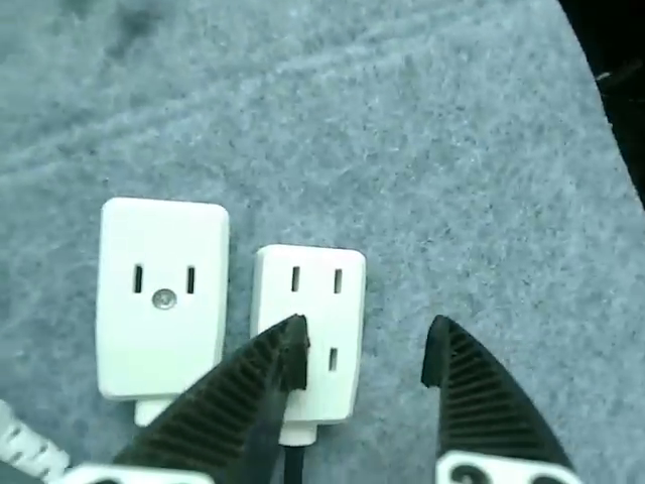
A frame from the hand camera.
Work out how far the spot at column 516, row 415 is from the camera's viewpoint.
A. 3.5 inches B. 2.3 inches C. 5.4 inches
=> A. 3.5 inches
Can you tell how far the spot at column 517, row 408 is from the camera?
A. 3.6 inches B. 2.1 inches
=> A. 3.6 inches
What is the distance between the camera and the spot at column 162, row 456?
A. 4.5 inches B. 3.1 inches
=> B. 3.1 inches
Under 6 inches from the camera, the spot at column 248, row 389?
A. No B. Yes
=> B. Yes
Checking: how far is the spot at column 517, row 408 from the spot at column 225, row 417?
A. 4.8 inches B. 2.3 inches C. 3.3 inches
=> B. 2.3 inches
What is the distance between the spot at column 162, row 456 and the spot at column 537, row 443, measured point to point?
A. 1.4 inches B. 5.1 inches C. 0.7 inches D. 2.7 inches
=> D. 2.7 inches
